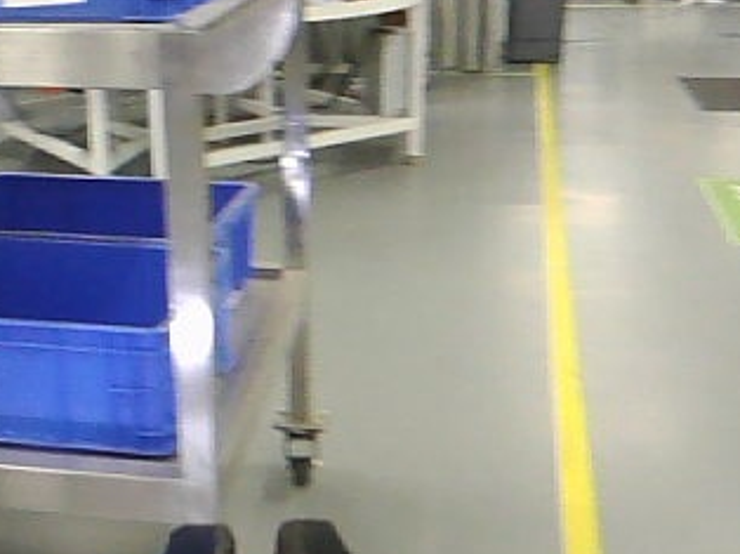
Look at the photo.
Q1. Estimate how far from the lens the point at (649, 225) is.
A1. 356.9cm.

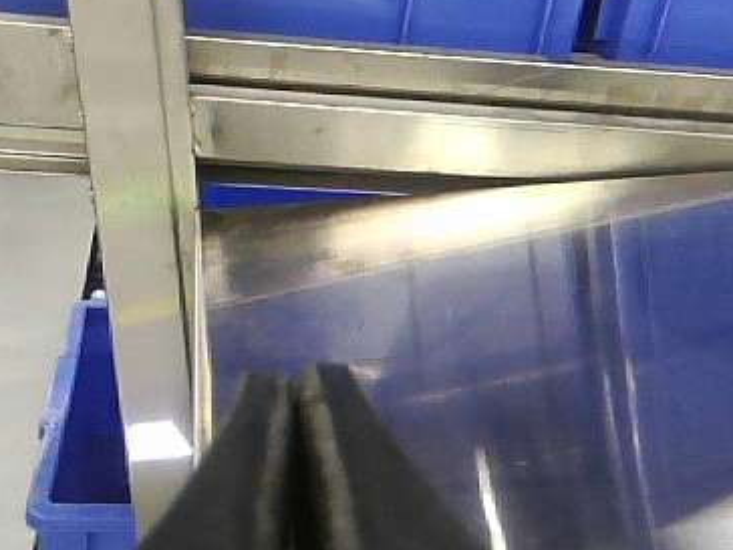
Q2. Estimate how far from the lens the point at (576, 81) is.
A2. 67.8cm.

